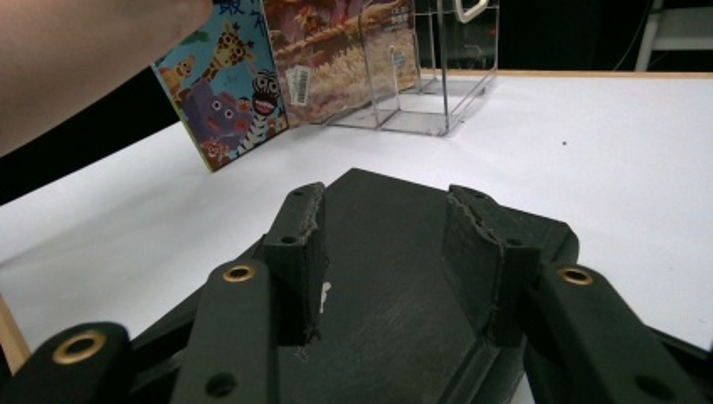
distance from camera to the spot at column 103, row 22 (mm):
273
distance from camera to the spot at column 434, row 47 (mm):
454
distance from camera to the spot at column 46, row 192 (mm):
457
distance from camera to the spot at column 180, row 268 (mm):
278
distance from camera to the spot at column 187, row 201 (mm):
362
